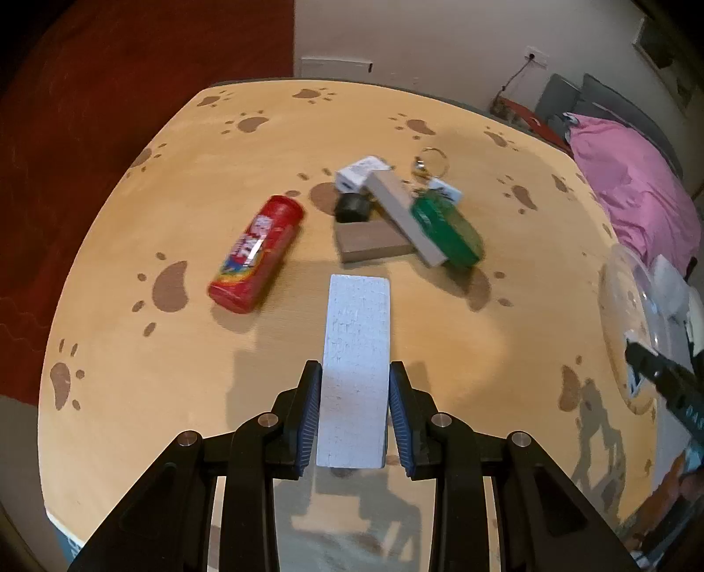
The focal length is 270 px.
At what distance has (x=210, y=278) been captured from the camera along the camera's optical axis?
0.19 m

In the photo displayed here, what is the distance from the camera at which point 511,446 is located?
61mm

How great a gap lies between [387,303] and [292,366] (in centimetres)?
8.0

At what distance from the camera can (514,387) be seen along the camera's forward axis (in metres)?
0.18

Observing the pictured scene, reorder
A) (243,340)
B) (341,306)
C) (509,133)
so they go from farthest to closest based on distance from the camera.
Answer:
(509,133) > (243,340) > (341,306)

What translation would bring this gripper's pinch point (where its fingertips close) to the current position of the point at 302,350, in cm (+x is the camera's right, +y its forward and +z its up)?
(-3.2, 4.3, 0.2)

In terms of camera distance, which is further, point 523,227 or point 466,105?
point 466,105

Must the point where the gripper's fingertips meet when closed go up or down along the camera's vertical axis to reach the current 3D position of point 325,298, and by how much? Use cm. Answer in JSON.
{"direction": "up", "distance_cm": 3.6}

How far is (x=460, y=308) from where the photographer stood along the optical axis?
0.659ft

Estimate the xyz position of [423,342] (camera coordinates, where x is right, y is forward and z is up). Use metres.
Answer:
(0.050, 0.186, -0.030)

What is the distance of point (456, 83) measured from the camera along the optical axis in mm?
1130

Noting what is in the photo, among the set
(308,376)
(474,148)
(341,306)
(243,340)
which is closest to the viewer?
(308,376)

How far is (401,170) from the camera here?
0.26 metres

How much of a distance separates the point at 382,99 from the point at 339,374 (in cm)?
40.7

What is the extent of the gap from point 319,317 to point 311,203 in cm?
10.4

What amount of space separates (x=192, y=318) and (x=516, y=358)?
9.89 inches

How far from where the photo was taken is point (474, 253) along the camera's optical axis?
181 mm

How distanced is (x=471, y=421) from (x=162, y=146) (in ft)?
1.50

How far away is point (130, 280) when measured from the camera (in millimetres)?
175

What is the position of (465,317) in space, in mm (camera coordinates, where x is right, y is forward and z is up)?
(88, 198, -14)

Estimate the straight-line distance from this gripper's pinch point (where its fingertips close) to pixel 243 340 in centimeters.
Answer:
8.3

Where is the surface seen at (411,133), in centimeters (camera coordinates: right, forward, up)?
(7.6, 29.6, 21.3)

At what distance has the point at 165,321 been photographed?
167 mm

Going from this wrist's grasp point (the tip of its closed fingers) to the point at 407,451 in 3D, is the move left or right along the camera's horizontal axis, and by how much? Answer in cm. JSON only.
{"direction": "right", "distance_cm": 1.7}

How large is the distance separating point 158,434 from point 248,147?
11.37 inches

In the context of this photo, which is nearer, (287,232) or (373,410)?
(373,410)
